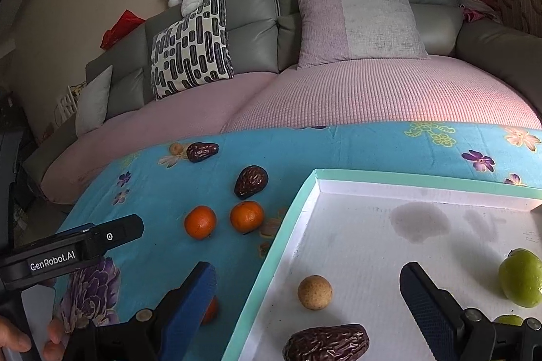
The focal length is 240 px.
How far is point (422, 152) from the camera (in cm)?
28.6
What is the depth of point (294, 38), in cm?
79.1
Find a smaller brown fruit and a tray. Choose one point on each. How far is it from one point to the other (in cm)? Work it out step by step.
Smaller brown fruit: pixel (315, 289), depth ≈ 16.4 cm
Tray: pixel (350, 228), depth ≈ 22.5 cm
Gap across the image ≈ 5.0 cm
Depth gap = 22.5 - 16.4 = 6.1 cm
Total distance = √(gap across the image² + depth gap²) = √(5.0² + 6.1²) = 7.9 cm
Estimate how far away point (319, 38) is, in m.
0.629
